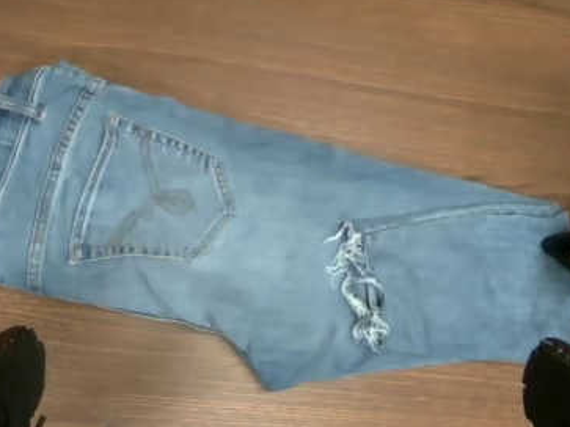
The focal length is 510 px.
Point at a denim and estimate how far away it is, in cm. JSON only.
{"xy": [140, 206], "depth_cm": 50.9}
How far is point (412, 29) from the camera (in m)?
0.640
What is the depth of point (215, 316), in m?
0.498
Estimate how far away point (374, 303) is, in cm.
53.5
